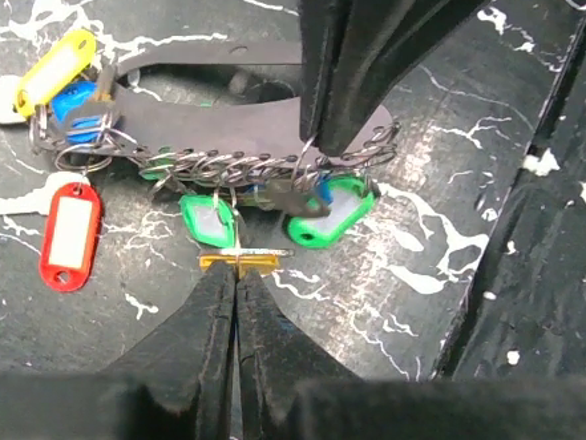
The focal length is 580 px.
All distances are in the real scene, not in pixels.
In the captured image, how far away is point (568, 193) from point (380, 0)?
0.204m

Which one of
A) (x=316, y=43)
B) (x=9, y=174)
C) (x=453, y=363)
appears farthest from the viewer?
(x=453, y=363)

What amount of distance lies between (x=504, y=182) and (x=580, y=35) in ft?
0.300

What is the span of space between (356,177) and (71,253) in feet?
0.428

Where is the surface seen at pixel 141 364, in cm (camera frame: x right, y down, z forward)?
(-2.2, 2.1, 8.1)

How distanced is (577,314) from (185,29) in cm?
23.3

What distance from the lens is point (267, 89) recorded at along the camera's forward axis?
0.905ft

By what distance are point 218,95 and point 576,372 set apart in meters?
0.214

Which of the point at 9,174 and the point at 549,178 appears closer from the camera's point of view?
the point at 9,174

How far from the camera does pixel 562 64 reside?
0.987ft

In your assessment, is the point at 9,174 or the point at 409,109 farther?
the point at 409,109

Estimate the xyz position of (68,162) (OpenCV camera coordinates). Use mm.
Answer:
(-101, -26, 251)

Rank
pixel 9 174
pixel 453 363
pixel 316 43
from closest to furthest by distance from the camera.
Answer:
pixel 316 43
pixel 9 174
pixel 453 363

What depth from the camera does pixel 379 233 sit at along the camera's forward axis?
27.5 cm

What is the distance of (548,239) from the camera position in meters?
0.290

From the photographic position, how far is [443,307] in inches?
10.81

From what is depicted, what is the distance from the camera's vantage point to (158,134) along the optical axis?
0.218m

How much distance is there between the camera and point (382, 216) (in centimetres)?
27.6

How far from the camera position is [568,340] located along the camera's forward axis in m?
0.283

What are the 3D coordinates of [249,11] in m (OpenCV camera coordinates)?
(-0.022, -0.103, 0.280)

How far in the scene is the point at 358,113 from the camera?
172 mm

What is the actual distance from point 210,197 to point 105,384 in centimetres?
20.9

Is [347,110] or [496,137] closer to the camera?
[347,110]
